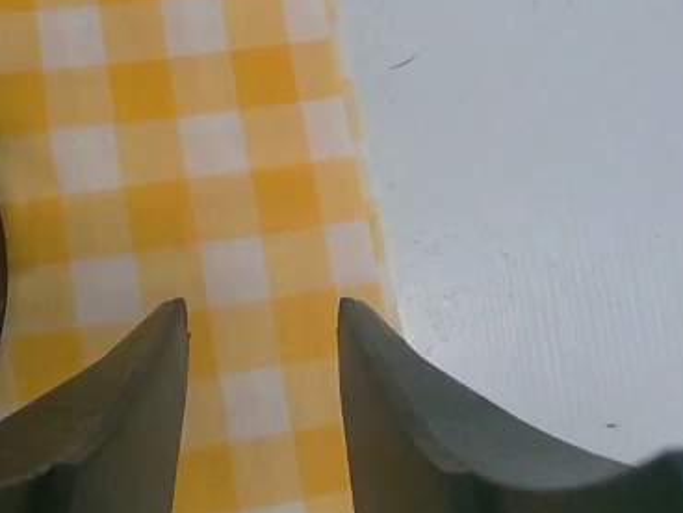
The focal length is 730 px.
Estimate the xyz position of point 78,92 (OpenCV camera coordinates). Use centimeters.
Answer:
(-10.4, -6.5, 27.7)

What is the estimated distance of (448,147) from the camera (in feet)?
1.010

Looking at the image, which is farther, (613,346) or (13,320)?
(613,346)

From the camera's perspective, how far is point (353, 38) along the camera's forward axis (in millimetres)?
305

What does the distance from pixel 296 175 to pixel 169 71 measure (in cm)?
6.6

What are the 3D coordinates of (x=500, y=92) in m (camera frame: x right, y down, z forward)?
(0.067, -0.070, 0.315)

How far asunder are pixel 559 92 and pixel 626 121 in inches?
1.27

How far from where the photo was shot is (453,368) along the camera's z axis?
299 millimetres

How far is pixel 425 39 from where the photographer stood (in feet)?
1.020

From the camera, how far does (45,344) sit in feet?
0.871

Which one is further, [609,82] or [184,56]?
[609,82]

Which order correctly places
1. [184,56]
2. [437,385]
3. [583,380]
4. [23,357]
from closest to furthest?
[437,385] → [23,357] → [184,56] → [583,380]

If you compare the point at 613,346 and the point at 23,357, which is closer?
the point at 23,357

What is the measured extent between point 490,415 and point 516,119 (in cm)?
24.4

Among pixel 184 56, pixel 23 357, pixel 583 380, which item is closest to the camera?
pixel 23 357

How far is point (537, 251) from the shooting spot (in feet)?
1.020

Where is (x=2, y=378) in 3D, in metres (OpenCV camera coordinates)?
(-0.127, 0.046, 0.261)

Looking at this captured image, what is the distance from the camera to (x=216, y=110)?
28.7cm

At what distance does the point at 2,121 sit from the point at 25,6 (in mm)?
48

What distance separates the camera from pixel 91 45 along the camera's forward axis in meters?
0.280

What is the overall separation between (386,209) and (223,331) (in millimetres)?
83

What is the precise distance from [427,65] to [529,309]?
11.0 cm

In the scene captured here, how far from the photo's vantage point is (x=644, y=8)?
0.333m
